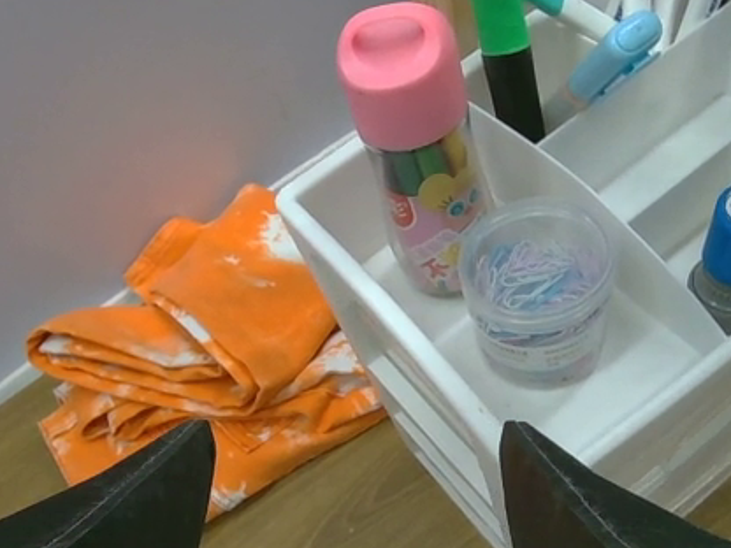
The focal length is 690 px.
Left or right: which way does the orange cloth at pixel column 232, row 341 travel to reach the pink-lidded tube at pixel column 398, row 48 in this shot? right
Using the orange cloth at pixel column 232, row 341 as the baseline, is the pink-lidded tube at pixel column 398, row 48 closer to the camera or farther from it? closer
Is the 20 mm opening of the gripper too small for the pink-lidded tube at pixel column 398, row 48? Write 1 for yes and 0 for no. 1
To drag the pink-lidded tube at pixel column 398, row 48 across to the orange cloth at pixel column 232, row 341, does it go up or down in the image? down
